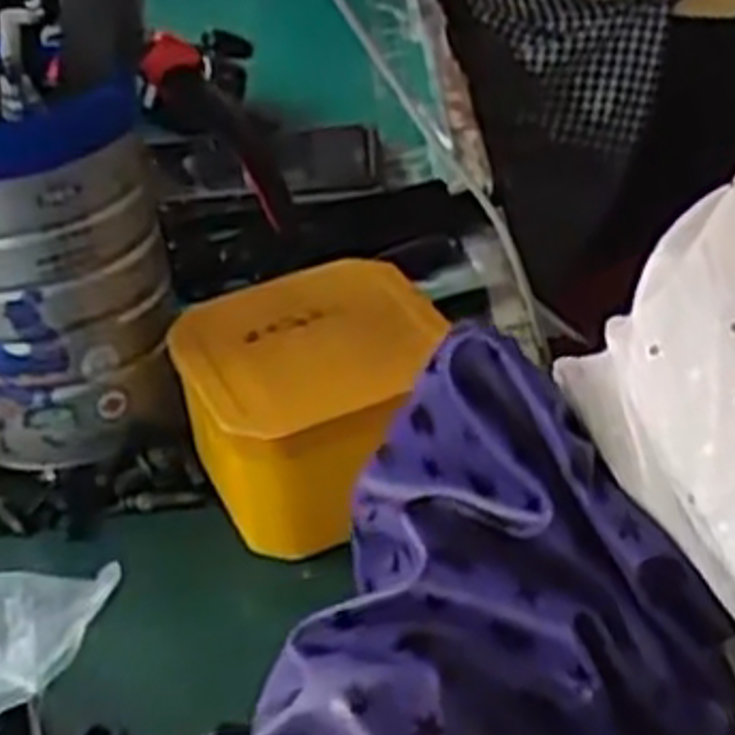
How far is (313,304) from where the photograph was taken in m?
0.543

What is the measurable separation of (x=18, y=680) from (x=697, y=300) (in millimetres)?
259

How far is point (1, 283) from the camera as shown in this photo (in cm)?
51.8

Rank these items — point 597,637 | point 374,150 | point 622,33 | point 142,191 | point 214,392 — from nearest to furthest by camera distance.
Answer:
point 597,637 → point 214,392 → point 142,191 → point 374,150 → point 622,33

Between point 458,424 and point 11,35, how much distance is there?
1.012 ft

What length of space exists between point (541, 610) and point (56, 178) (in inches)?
11.11

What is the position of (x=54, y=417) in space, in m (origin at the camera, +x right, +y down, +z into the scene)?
(-0.127, 0.020, 0.550)

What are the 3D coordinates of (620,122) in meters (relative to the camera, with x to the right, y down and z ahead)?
(0.206, -0.199, 1.050)

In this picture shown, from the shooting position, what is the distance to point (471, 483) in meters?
0.335

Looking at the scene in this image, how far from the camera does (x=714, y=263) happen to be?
295mm

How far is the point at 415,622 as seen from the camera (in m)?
0.311

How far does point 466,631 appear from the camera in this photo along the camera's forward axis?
30.7cm

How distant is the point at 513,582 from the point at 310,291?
0.268 m

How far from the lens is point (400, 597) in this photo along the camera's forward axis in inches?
12.20

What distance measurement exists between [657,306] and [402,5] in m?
0.760

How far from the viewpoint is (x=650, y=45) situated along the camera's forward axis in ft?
3.418

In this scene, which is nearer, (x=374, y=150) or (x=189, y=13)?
(x=374, y=150)

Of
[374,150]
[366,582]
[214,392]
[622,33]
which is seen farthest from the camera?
[622,33]

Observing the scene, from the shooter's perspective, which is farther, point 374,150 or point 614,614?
point 374,150

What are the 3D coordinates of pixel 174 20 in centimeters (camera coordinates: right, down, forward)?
(-15.2, -27.5, 104.6)

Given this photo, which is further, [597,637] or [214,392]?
[214,392]

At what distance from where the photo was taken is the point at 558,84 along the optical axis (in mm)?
1048

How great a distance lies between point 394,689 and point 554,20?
84.5 centimetres
